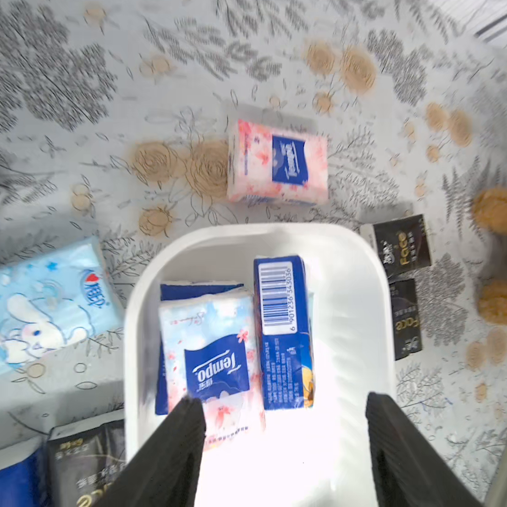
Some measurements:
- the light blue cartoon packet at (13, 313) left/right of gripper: Left
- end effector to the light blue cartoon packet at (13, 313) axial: 0.06 metres
